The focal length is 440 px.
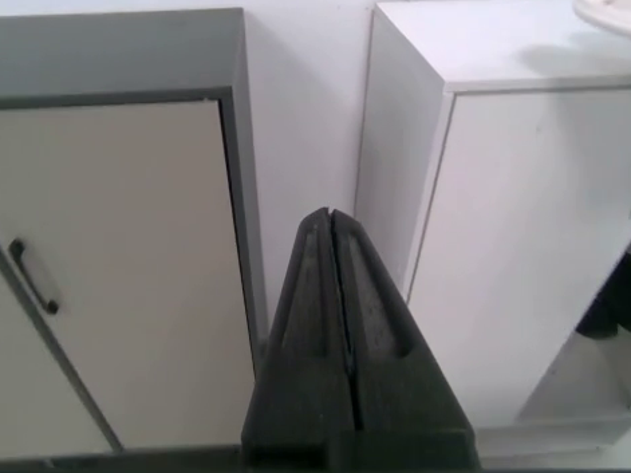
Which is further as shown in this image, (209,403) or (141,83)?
(209,403)

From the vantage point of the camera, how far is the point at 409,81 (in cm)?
40.2

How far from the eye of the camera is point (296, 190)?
2.217 feet

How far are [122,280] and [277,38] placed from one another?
33.1 cm

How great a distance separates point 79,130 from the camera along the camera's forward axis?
1.048 feet

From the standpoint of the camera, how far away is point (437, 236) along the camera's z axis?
0.417m

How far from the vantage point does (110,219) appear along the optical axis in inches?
14.64

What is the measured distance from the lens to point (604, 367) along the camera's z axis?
0.792 m

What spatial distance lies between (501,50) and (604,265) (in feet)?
0.871

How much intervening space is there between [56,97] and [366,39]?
0.363m

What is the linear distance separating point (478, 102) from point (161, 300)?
341 millimetres

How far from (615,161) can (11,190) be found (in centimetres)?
49.9

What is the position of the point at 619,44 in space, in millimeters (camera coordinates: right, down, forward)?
(250, -158, 378)

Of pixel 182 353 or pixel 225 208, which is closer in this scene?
pixel 225 208

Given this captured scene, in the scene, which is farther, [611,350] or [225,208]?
[611,350]

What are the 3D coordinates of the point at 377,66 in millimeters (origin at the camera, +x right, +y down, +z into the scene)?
(70, -195, 515)

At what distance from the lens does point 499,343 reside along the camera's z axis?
1.826ft

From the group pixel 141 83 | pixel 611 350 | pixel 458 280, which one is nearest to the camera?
pixel 141 83

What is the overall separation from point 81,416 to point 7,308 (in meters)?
0.226

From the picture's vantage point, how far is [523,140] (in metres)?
0.356

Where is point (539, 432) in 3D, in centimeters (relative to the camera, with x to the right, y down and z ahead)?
(37.9, 33.3, 76.0)

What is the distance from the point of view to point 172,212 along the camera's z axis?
373 mm

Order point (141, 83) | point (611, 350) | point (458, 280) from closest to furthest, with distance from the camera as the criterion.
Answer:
point (141, 83) < point (458, 280) < point (611, 350)
